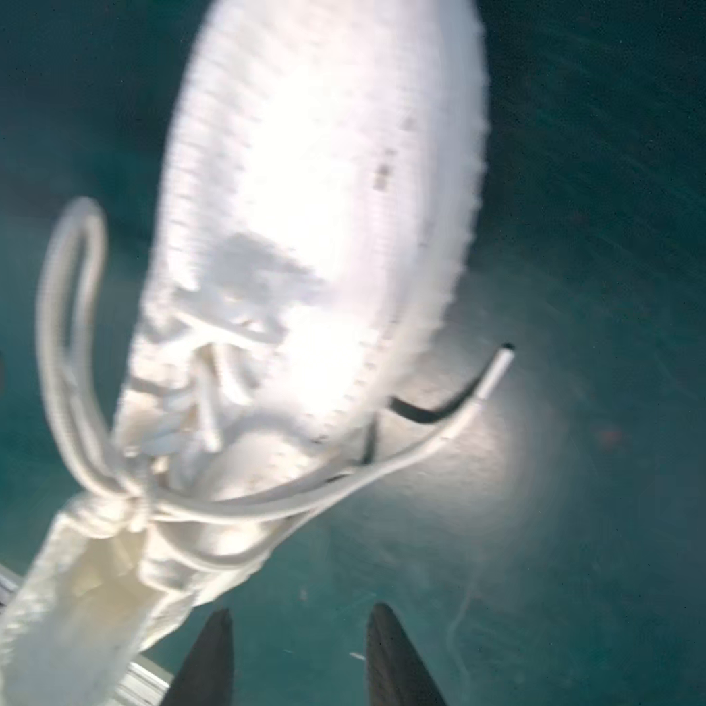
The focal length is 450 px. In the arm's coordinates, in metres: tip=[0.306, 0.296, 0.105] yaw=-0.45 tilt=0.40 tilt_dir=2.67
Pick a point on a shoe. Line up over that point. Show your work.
Shoe: pixel (320, 173)
Where the gripper would land: (381, 414)
Error right in the picture ~ -0.015 m
Error up in the picture ~ 0.078 m
Picture right, in the arm's axes = (cos(yaw), sin(yaw)) = (cos(-0.45), sin(-0.45)) = (0.900, -0.435)
Picture up, in the arm's axes = (-sin(yaw), cos(yaw)) = (0.435, 0.900)
Move = error right * picture right + error up * picture up = -0.015 * (0.900, -0.435) + 0.078 * (0.435, 0.900) = (0.020, 0.077) m
New position = tip + move = (0.306, 0.296) + (0.020, 0.077) = (0.326, 0.373) m
Distance to move = sqrt(0.020**2 + 0.077**2) = 0.080 m
Already lined up (within 0.02 m)? 0.080 >= 0.02, so no
